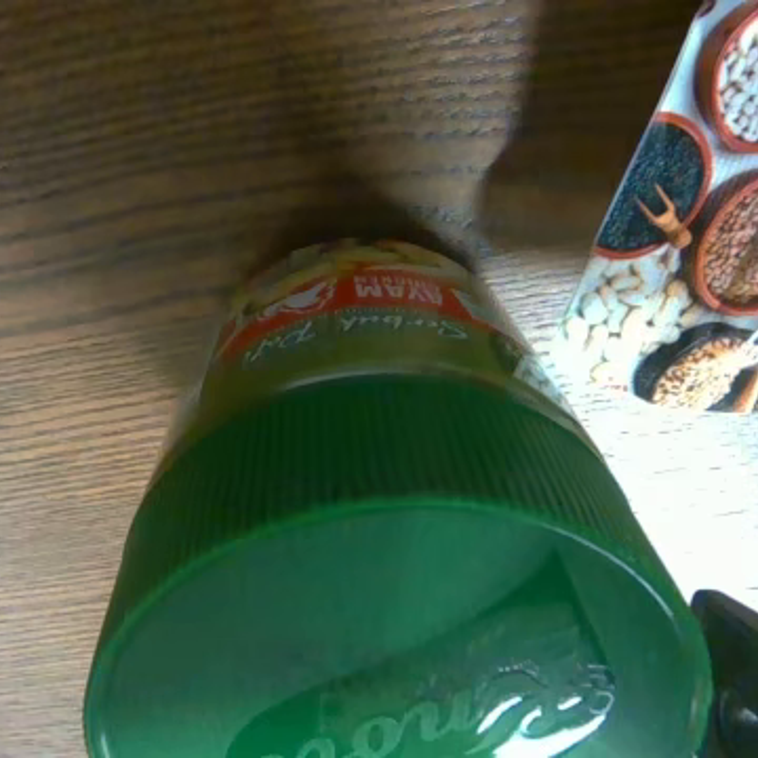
> What three-part shift, in the hand's frame, reaches the green-lidded jar near [394, 596]? A rough figure will do.
right: 6 mm, then up: 26 mm, then back: 23 mm
